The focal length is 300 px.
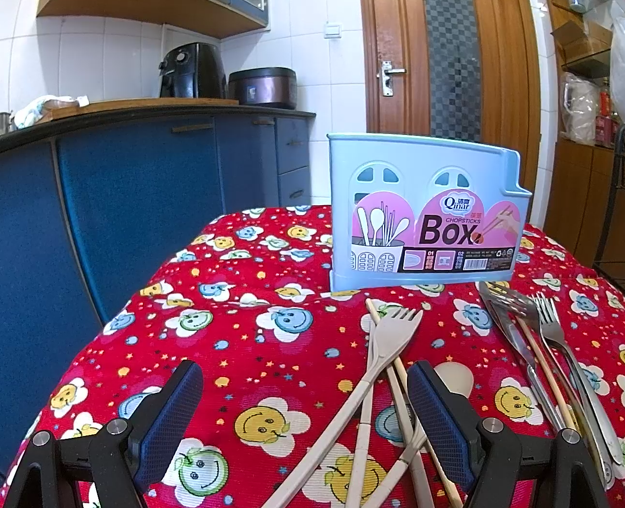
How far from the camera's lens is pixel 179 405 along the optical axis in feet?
0.267

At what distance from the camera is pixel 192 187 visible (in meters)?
0.695

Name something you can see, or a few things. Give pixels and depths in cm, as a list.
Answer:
- pale blue utensil holder (427, 213): 22.3 cm

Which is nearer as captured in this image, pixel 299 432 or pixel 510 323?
pixel 299 432

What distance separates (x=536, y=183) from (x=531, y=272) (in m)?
1.254

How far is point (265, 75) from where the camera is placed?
42.99 inches

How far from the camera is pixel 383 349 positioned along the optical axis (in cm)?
17.0

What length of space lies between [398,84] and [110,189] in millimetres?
1255

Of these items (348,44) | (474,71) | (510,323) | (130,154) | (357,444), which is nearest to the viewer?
(357,444)

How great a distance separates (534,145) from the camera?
107.9 centimetres

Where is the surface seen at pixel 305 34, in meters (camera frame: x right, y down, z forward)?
(-0.030, -1.130, 1.225)

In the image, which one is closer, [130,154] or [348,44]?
[130,154]

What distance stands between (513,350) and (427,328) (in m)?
0.073

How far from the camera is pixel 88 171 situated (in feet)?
1.314

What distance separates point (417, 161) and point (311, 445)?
0.661 feet

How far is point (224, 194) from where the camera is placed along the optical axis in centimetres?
82.9

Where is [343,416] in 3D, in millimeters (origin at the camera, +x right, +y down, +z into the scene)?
(16, 79, 131)

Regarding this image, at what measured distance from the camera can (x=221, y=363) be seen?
0.576ft
